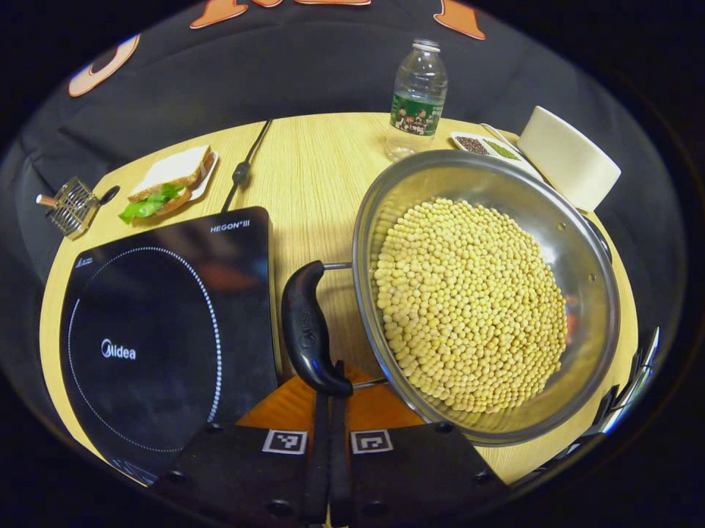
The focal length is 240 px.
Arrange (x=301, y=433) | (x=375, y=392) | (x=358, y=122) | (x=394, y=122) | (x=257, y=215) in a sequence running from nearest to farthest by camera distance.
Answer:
(x=301, y=433), (x=375, y=392), (x=257, y=215), (x=394, y=122), (x=358, y=122)

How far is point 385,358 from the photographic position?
9.5cm

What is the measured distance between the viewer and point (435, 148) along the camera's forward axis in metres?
0.295

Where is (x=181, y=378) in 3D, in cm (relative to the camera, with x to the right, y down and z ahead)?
(-9.8, 7.7, 9.3)

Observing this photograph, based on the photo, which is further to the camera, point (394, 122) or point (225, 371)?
point (394, 122)

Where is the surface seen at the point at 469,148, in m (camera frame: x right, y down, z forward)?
(0.186, -0.201, 0.285)

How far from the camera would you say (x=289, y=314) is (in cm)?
10.1

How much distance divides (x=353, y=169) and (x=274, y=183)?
3.74 inches

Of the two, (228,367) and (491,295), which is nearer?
(228,367)

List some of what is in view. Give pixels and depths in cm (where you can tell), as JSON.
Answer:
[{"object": "tabletop", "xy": [313, 169], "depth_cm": 25.4}, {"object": "sandwich", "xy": [170, 183], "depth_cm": 18.6}, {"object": "induction cooktop", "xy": [167, 330], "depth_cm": 10.7}, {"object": "small wire basket", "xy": [71, 209]}, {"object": "pot", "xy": [490, 293], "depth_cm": 16.9}]

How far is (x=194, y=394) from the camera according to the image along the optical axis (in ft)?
0.293

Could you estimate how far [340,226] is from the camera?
0.209 meters

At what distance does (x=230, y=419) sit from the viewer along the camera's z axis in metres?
0.085

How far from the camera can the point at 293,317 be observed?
10.0 cm

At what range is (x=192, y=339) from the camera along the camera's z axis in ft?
0.352

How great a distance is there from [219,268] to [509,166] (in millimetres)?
280

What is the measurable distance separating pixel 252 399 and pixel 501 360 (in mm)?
174

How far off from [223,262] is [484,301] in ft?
0.647
